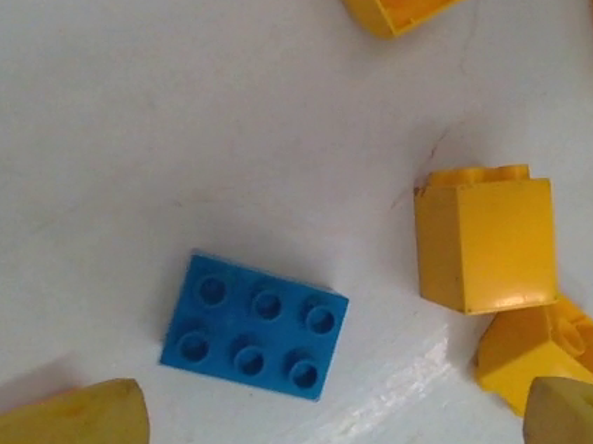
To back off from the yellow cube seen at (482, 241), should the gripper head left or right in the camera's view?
left
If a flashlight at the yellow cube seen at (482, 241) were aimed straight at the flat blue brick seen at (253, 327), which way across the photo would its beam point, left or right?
left
